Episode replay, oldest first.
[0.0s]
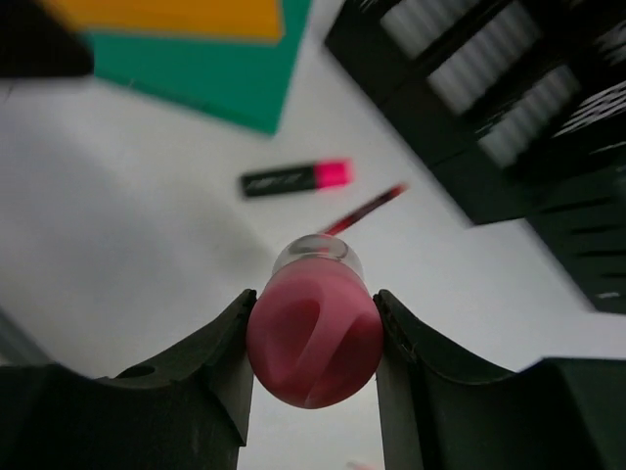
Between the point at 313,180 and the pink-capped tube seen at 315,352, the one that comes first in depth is the pink-capped tube seen at 315,352.
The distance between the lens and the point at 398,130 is 395 mm.
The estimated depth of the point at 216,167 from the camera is 351 mm.
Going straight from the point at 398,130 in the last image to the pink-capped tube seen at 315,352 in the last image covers 337 mm.
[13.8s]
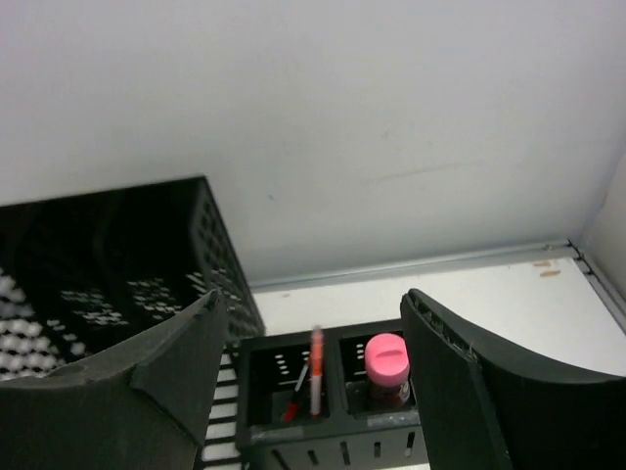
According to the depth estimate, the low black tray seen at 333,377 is 360 mm from the camera.
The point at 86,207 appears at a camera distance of 368 mm.
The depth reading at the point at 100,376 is 68 mm.
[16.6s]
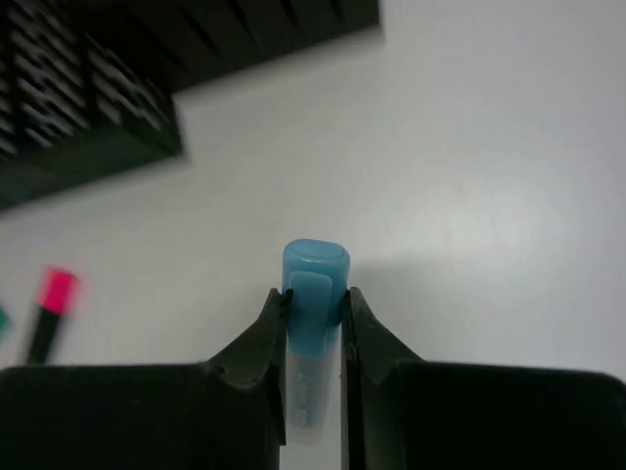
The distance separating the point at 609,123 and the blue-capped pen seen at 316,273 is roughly 260 mm.
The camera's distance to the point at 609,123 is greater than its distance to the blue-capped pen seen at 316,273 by 136 mm.
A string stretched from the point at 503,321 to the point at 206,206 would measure 243 mm.
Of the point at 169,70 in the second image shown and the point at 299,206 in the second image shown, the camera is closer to the point at 169,70 in the second image shown.
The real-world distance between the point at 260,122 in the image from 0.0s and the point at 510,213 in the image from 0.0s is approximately 249 mm.
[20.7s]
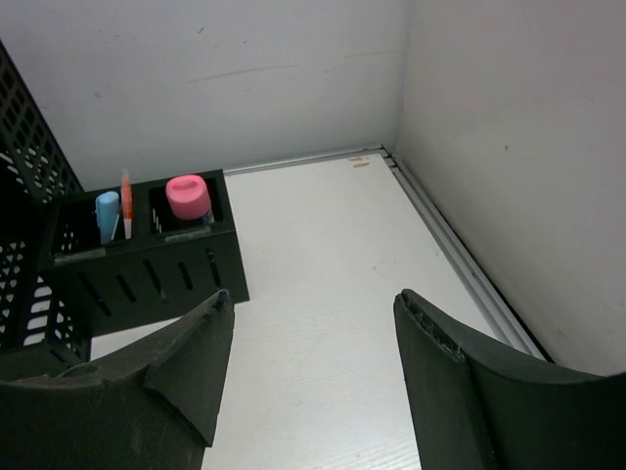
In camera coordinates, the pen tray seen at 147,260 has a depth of 384 mm.
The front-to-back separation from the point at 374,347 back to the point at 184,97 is 153 mm.
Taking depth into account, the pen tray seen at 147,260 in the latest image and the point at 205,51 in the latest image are 344 mm apart.
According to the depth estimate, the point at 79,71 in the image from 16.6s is 253 mm from the camera.
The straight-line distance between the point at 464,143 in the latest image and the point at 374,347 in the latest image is 322 mm.
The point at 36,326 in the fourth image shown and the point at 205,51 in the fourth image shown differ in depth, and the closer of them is the point at 36,326 in the fourth image shown.
